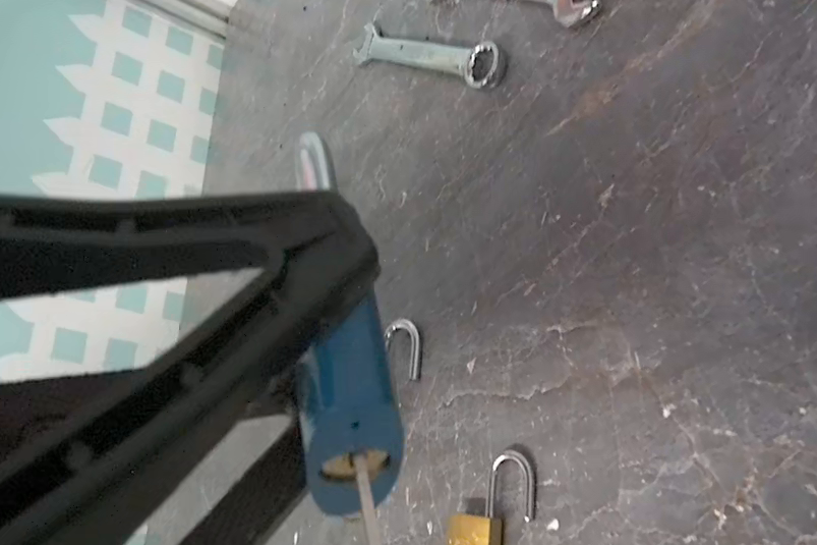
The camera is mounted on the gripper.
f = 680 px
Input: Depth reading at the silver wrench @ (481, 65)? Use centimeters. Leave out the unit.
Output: 33.0
